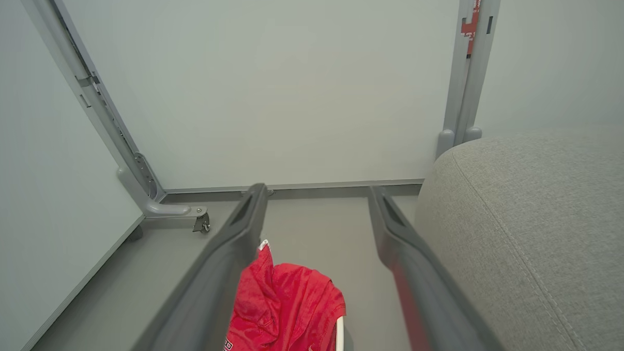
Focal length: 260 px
1. Is the clothing located at (282, 311) more in the foreground than the seat located at (535, 233)? Yes or no?
no
2. Tell me whether the point at (131, 109) is closer to the camera than the point at (496, 186). Yes or no?
no
3. between the point at (133, 237) and the point at (336, 123) which is further from camera
the point at (133, 237)
